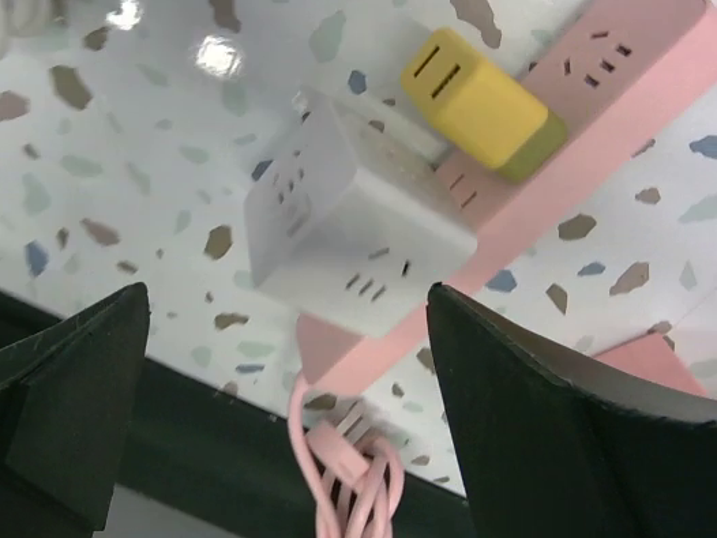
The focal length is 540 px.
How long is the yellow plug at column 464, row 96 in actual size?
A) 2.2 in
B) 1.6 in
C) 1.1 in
A
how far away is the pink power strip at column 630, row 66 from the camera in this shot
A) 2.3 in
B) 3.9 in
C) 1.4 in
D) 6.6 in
D
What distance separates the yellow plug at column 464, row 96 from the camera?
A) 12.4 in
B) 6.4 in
B
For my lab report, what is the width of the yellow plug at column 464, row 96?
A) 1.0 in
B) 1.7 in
A
